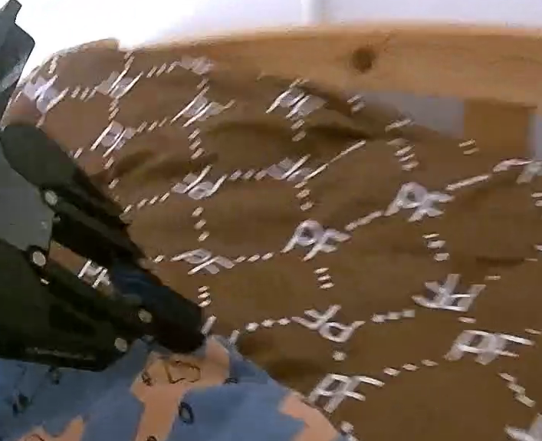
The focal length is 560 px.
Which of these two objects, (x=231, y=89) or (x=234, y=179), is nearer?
(x=234, y=179)

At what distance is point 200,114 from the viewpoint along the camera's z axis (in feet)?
1.458

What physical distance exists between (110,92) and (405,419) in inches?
15.16

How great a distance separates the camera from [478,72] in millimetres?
376

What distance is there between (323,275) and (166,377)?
119mm

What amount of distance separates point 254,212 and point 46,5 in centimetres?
65.8

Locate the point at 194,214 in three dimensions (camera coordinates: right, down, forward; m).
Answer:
(-0.054, -0.005, 0.402)

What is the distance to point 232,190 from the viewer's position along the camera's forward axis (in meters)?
0.410

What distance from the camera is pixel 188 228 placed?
1.303 ft

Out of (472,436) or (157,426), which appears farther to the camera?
(157,426)

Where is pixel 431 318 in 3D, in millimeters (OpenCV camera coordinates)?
(89, 54, 306)

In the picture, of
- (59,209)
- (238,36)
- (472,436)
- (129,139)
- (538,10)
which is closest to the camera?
(472,436)

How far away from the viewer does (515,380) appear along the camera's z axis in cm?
22.6

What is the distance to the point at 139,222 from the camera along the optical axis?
405mm

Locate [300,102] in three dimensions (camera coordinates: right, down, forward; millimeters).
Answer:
(21, -92, 439)

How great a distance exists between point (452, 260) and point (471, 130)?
118 mm

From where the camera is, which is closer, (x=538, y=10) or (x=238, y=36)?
(x=538, y=10)

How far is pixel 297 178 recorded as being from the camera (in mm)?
408

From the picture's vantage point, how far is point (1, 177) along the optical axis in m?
0.235

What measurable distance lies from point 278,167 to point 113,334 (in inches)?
8.32

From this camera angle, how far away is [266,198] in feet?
1.314

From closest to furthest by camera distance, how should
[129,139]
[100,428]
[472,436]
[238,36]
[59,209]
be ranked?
[472,436] < [59,209] < [100,428] < [129,139] < [238,36]

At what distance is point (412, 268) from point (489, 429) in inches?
5.62
